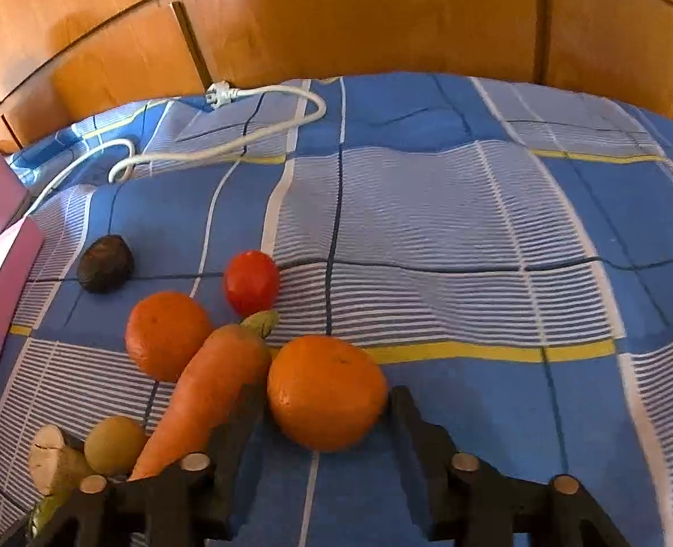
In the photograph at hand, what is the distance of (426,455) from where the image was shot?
8.0 cm

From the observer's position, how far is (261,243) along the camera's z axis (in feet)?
0.611

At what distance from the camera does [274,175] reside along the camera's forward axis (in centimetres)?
22.9

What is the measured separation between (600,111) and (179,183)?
1.306 feet

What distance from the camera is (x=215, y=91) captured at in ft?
1.158

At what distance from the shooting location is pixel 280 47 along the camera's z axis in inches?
12.96

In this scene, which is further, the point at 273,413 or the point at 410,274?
the point at 410,274

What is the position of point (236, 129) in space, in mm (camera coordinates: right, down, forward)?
(-83, -123, 272)

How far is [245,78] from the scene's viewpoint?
35.8cm

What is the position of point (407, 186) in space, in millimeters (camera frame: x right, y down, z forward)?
(43, -53, 204)

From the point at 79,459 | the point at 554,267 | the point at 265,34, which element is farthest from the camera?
the point at 265,34

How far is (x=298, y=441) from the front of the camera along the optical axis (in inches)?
4.07

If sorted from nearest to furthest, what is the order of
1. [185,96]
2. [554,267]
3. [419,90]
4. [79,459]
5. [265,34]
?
[79,459] < [554,267] < [419,90] < [265,34] < [185,96]

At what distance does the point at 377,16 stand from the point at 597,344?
35.7cm

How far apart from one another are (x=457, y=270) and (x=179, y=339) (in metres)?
0.127

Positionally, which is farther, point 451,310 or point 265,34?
point 265,34

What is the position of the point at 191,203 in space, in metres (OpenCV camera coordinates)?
(-0.097, -0.048, 0.219)

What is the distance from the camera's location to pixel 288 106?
0.294m

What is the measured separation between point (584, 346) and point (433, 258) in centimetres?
8.3

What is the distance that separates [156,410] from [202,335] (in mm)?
44

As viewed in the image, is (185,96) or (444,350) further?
(185,96)

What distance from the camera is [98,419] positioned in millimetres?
132

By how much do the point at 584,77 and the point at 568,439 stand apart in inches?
16.73
